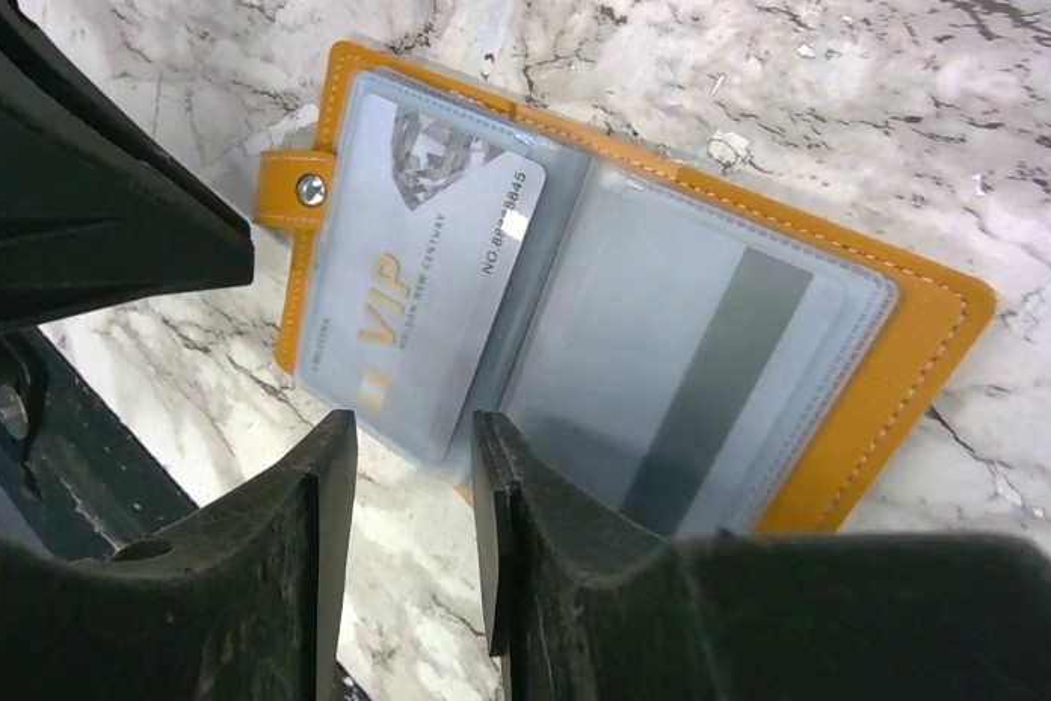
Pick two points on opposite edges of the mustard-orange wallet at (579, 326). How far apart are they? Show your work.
Real span ≈ 16.3 cm
Endpoints: (257, 200), (894, 450)
Span in the image = √((894 - 257)² + (450 - 200)²) = 684 px
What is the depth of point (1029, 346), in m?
0.11
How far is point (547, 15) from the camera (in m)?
0.15
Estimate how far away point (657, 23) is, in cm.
13.5
